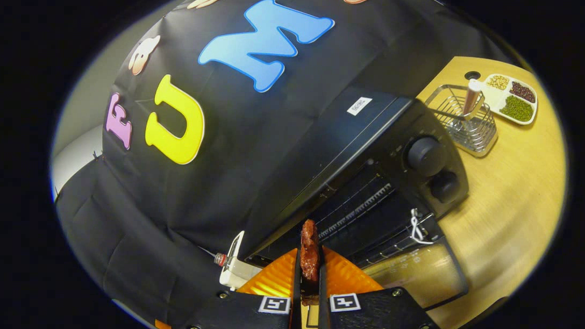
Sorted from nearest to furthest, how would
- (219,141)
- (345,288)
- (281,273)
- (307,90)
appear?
(345,288)
(281,273)
(307,90)
(219,141)

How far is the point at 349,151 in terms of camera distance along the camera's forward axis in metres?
0.141

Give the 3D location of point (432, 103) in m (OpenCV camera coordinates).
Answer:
(0.327, -0.178, 0.289)

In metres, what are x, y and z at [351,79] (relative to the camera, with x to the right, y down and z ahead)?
(0.150, -0.263, 0.391)

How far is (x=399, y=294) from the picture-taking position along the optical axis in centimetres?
4.4

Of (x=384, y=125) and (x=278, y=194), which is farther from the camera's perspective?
(x=278, y=194)

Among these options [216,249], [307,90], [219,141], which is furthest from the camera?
[216,249]

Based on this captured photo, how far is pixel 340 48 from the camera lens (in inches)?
13.80

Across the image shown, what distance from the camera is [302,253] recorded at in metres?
0.099

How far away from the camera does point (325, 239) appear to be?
312 millimetres

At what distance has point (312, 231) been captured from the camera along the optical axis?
11.4 cm

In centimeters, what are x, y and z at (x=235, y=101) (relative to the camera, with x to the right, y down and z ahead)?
(-17.1, -21.4, 46.7)

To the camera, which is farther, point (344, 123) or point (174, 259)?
point (174, 259)

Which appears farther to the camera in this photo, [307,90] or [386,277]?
[307,90]

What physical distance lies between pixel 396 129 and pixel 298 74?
0.389 m

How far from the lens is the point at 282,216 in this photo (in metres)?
0.178

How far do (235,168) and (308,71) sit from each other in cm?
42.1

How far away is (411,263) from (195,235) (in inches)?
32.38

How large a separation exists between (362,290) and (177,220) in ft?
2.753

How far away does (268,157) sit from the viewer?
0.552 metres

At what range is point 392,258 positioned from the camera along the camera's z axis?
0.185 meters

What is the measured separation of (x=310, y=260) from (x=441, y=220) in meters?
0.208
